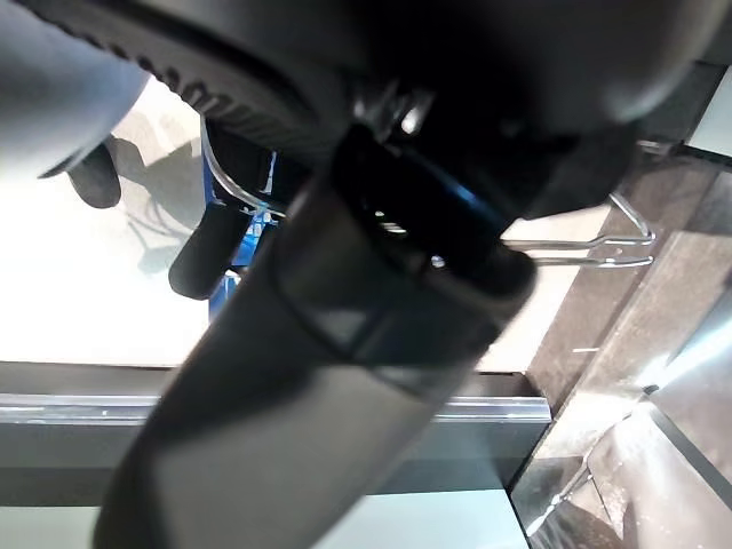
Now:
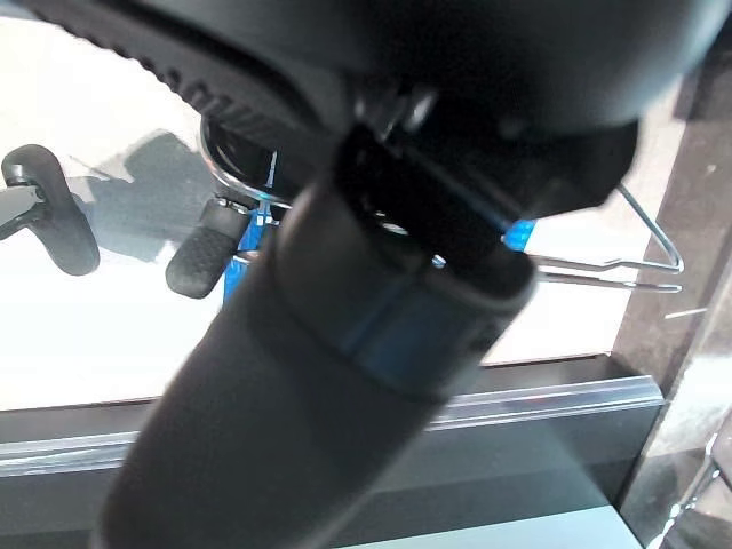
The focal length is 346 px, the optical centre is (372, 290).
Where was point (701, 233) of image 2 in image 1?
[600, 300]
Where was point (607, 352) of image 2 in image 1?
[523, 371]
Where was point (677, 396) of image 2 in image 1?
[562, 417]
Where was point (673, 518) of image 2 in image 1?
[553, 505]
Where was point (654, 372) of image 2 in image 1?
[551, 395]
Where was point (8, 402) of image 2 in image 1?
[10, 356]
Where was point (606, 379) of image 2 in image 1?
[512, 396]
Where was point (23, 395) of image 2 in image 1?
[24, 352]
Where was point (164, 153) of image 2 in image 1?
[172, 177]
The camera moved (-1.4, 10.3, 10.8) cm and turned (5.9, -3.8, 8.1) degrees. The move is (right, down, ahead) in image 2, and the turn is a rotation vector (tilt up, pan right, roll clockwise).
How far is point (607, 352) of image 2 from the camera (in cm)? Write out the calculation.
Match in image 1: (523, 371)
Lens distortion: small
With the camera's turn undone = (523, 371) rotated by (-5.9, 3.8, -8.1) degrees = (569, 388)
Disparity in x = 569 − 607 = -38 px
Pixels from centre = 569 − 372 = 197 px
Depth = (focal length × move right − pixels from centre × move ahead) ÷ disparity = (346 × (-1.4) − 197 × 10.8) ÷ (-38) = (-484.4 − 2127.6) ÷ (-38) = -2612 ÷ (-38) = 68.7 cm
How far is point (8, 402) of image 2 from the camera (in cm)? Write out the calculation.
Match in image 1: (10, 356)
Lens distortion: too large to triangulate
Depth by eye ≈ 56.6 cm
